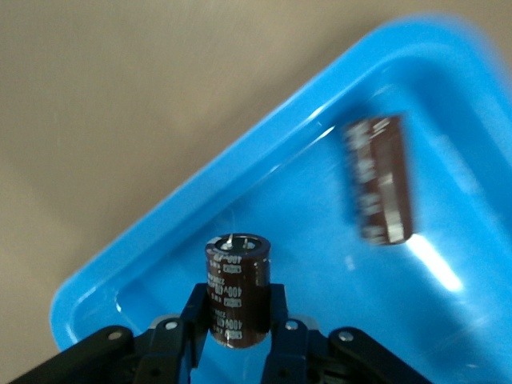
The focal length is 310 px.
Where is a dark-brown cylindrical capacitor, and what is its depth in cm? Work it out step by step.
Position in the image: (237, 256)
Edge pixels: (238, 234), (238, 347)
Apparent size = 347 − 234 = 113 px
Actual size ≈ 4.9 cm
Distance from the camera = focal length × actual size ÷ apparent size = 310 × 4.9 ÷ 113 = 13.4 cm
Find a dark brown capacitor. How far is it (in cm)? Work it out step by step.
Position in the image: (374, 139)
Edge pixels: (372, 118), (387, 243)
Apparent size = √((387 − 372)² + (243 − 118)²) = 126 px
Actual size ≈ 5.9 cm
Distance from the camera = focal length × actual size ÷ apparent size = 310 × 5.9 ÷ 126 = 14.5 cm
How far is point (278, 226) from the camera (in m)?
0.178
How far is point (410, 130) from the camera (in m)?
0.162
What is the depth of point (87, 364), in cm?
9.5
